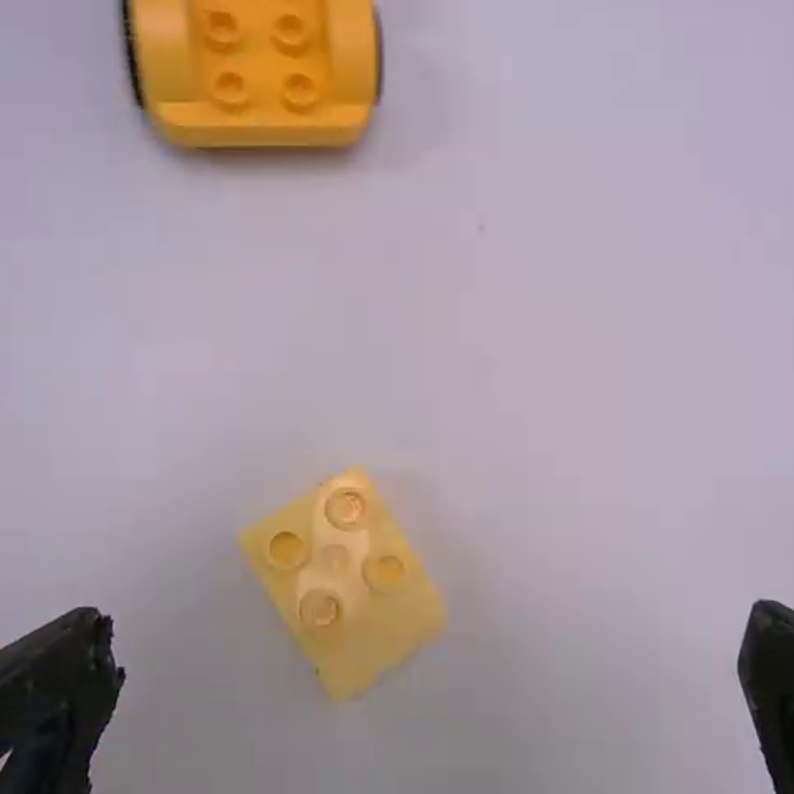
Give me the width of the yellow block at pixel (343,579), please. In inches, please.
1.2
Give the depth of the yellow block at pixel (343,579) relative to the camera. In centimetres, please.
14.2
